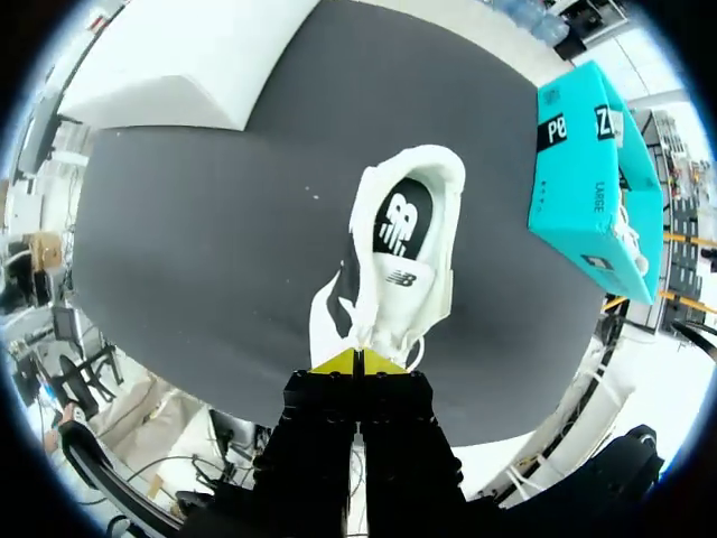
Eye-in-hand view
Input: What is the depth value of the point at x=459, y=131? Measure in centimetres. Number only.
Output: 25.6
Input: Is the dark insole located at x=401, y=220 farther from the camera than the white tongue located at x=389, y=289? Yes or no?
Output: yes
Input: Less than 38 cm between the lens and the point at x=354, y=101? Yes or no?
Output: yes
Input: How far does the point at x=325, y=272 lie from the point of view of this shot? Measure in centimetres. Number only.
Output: 26.5
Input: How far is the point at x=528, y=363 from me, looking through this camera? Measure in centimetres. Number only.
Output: 32.1
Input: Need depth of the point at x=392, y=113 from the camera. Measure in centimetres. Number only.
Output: 24.5
